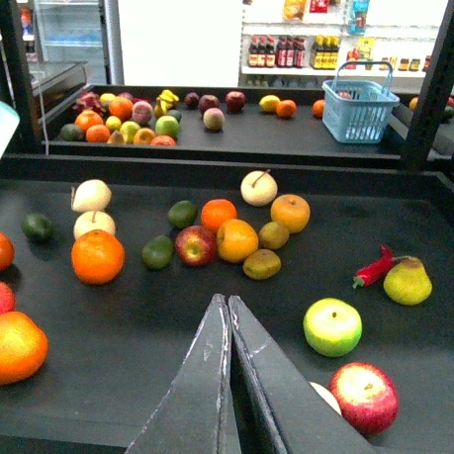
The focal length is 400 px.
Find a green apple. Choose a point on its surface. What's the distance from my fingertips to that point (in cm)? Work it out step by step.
Where the fingertips would meet: at (222, 309), depth ≈ 10.0 cm
Green apple: at (332, 325), depth ≈ 57.1 cm
Ahead = object depth − fingertip depth = 57.1 − 10.0 = 47.1 cm
Right of the fingertips ≈ 19.8 cm
Down from the fingertips ≈ 12.9 cm
Distance = √(ahead² + right² + down²) = √(47.1² + 19.8² + 12.9²) = 52.7 cm
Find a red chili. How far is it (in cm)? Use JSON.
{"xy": [375, 269], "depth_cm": 73.8}
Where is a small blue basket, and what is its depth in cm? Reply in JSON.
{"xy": [358, 109], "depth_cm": 137.6}
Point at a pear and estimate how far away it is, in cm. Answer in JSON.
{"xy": [408, 282], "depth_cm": 66.2}
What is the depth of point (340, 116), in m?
1.395
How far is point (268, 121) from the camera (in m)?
1.656
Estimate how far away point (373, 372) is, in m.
0.493
